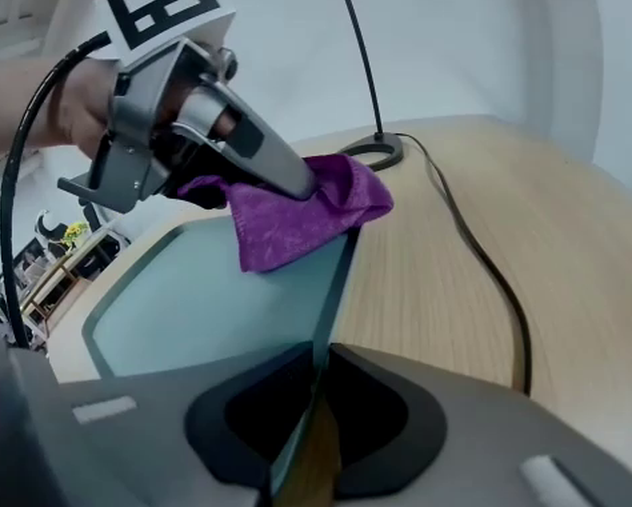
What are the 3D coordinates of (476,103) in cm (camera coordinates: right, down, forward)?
(56.0, -52.6, 47.7)

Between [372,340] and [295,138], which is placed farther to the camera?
[295,138]

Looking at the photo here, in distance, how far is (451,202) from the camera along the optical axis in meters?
0.18

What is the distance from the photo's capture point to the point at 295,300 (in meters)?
0.15

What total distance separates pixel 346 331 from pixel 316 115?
828mm

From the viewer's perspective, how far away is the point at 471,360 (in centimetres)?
8.2

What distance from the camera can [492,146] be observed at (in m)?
0.27

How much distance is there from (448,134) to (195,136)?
514 mm

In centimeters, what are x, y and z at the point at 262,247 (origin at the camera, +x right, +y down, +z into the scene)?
(-4.2, -0.5, 15.2)

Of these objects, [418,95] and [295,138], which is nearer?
[418,95]

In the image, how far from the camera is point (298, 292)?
153 mm

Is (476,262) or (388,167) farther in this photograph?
(388,167)

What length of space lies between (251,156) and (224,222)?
0.21 metres

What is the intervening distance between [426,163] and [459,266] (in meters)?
0.22

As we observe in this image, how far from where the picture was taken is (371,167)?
29.2 cm

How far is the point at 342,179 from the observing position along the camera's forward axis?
146mm

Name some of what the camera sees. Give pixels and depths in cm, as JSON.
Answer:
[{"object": "tray", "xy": [187, 300], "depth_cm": 18.2}, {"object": "cloth", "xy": [295, 212], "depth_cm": 15.0}]

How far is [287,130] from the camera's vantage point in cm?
76.8
